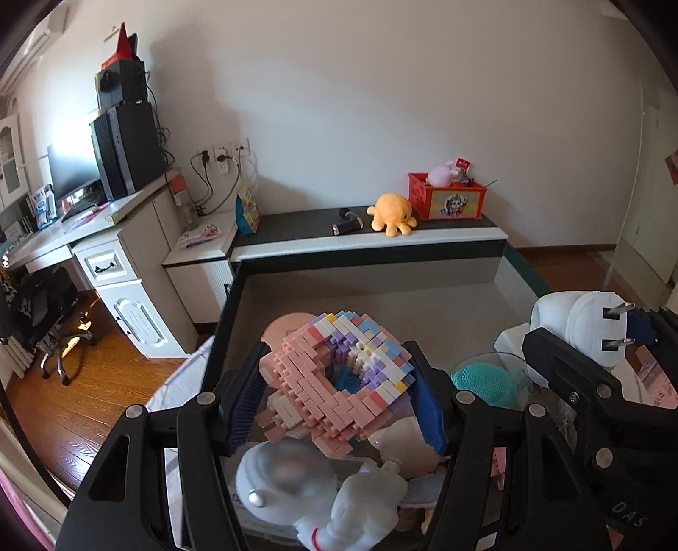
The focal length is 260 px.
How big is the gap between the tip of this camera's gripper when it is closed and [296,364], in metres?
0.039

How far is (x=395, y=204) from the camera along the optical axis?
970mm

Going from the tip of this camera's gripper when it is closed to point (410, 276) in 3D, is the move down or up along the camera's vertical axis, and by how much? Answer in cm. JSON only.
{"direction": "up", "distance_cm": 3.7}

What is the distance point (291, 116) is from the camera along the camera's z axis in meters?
0.967

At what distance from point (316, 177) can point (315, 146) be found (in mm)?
149

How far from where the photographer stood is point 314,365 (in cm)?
9.4

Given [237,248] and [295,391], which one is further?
[237,248]

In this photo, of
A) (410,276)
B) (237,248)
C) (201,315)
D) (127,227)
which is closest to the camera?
(410,276)

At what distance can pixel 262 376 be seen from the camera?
0.096 m

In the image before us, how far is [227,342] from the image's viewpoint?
180mm

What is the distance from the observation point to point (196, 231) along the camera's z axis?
40.35 inches

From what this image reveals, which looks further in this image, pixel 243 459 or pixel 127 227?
pixel 127 227

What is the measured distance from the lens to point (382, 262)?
246mm

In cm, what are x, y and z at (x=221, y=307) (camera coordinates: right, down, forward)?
(-48.2, 12.3, 105.8)

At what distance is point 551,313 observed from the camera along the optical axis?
83 mm

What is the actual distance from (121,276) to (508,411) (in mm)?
1063

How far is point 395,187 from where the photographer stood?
120.7 centimetres

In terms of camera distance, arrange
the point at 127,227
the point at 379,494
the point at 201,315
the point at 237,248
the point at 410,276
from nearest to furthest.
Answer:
the point at 379,494 < the point at 410,276 < the point at 127,227 < the point at 237,248 < the point at 201,315

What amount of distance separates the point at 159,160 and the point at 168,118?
0.699 feet

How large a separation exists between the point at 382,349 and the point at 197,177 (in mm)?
1266

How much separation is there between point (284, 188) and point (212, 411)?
1.206 m

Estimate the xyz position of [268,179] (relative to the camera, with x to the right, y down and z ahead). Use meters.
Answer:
(-0.298, -0.460, 1.129)

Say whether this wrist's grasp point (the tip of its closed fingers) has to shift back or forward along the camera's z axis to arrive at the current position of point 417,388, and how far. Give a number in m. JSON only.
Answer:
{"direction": "back", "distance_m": 0.041}

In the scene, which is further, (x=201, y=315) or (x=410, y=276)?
(x=201, y=315)

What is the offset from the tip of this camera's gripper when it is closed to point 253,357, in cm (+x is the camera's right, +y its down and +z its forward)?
(-3.2, -0.3, -3.0)

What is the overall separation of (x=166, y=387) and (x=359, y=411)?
19.9 cm

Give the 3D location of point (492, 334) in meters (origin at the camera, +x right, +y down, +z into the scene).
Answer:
(0.153, 0.053, 0.213)
